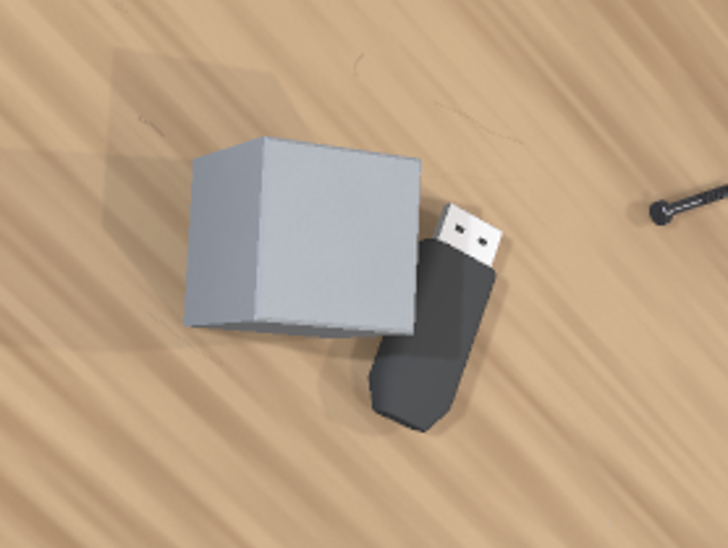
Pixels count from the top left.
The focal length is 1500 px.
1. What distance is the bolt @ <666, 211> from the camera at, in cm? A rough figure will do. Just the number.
34
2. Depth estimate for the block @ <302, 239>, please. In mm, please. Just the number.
267
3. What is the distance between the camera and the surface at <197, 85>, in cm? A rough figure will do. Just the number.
29
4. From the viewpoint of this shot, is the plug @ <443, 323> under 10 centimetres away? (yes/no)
no
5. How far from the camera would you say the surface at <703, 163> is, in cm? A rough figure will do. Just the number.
36
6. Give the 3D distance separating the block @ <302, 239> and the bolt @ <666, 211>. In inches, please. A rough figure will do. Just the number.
4
